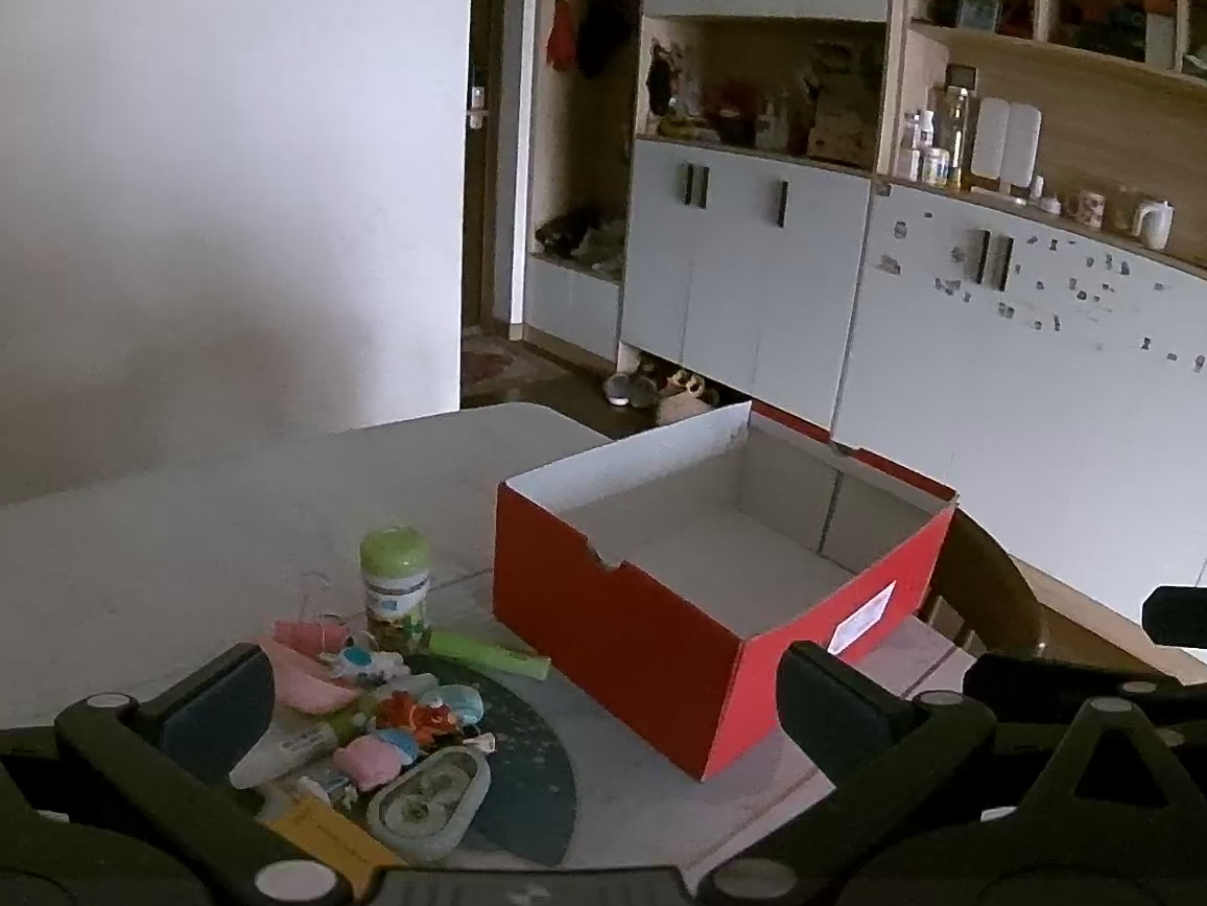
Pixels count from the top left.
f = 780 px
Prompt: Compared with the spot now at the image centre, does the green-lidded jar slip out of the picture later or earlier when the camera turns left?
Response: later

Prompt: Suppose a toy car drives from the green-lidded jar straight to the photo's left side. Does it have to cross the middle of the photo?
Response: no

Prompt: Splitting the image down the middle, would the left piece hold less or more of the tall red box at (786, 548) than the right piece?
Response: less

Prompt: Which way should the tall red box at (786, 548) slide to reach the nearer side edge of the photo, left or right?
Response: right

